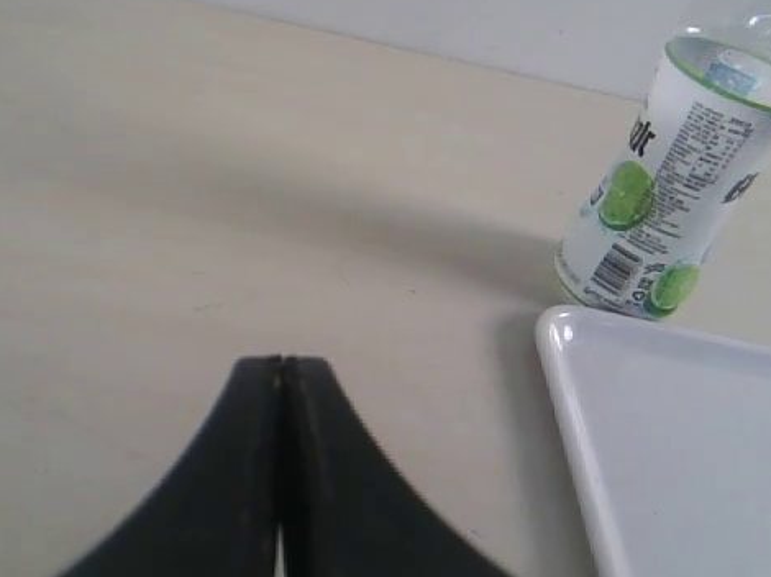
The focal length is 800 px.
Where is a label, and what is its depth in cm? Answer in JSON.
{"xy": [635, 248], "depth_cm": 40.9}
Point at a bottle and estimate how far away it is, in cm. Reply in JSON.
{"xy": [727, 95], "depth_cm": 35.7}
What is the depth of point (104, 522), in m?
0.278
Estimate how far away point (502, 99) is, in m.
0.633
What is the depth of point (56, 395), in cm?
31.4
